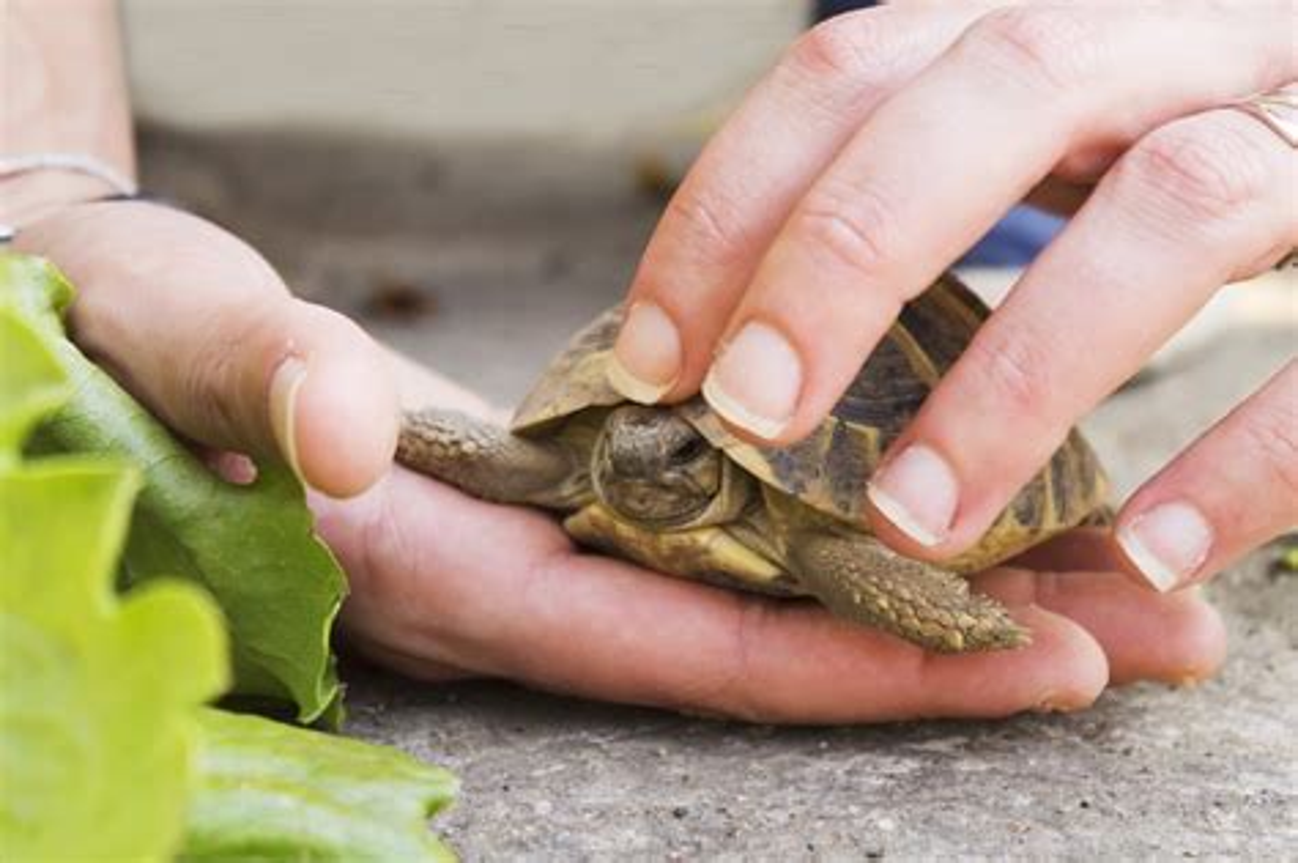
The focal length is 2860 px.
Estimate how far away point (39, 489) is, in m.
0.23
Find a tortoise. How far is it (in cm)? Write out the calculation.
Position in the image: (759, 489)
Opposite edges: (403, 434), (1093, 521)
Size in the image = √((1093 - 403)² + (521 - 434)²) = 695 px
Actual size ≈ 9.0 cm
Distance from the camera = focal length × actual size / size in the image = 2860 × 9.0 / 695 = 37.0 cm
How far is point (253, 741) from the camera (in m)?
0.28
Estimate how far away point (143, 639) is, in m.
0.23
